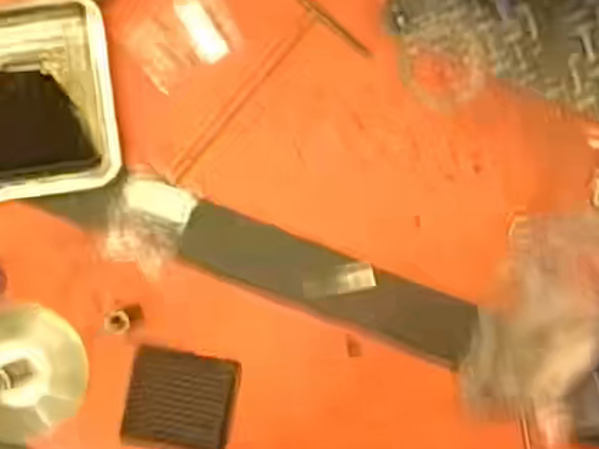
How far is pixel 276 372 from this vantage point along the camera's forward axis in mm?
1255

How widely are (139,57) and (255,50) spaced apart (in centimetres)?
15.6

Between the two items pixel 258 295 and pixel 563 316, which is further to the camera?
pixel 258 295

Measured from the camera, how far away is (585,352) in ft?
3.712

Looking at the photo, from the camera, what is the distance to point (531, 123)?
123.2cm

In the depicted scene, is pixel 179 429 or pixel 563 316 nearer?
pixel 563 316

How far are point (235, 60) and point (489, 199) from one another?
39.5cm

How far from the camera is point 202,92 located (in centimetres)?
121.4

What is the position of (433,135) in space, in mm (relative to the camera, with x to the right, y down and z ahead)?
(183, -121, 1186)

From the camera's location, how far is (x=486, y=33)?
1.200 metres

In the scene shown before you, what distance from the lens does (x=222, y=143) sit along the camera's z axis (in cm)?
122.3

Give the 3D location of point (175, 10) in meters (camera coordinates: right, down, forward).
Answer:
(-0.168, -0.291, 1.213)

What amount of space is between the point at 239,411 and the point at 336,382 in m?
0.141

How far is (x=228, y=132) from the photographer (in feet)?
4.006

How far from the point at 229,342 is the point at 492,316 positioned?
1.204 ft

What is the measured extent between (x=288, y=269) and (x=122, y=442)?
0.325 m

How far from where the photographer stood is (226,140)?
122.2 cm

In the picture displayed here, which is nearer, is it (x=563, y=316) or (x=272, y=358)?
(x=563, y=316)

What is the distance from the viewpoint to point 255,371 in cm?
125.6

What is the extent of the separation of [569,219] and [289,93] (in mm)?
415

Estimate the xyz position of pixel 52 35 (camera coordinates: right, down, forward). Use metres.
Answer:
(-0.331, -0.255, 1.214)
